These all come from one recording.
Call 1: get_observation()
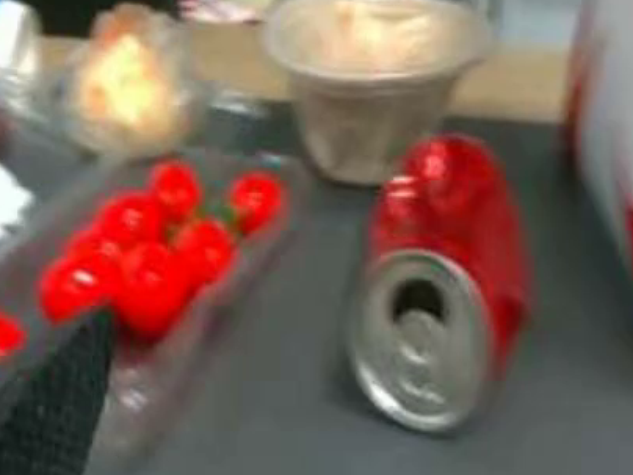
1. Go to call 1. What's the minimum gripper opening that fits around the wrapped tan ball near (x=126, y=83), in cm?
8.0
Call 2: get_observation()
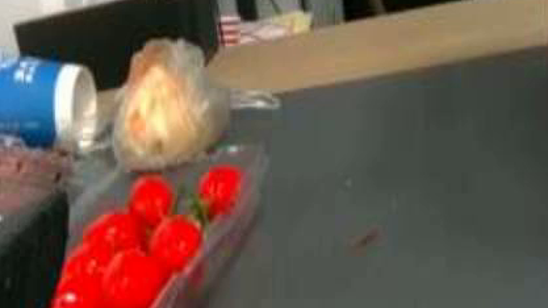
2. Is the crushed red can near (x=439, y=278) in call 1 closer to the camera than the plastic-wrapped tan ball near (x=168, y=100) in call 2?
yes
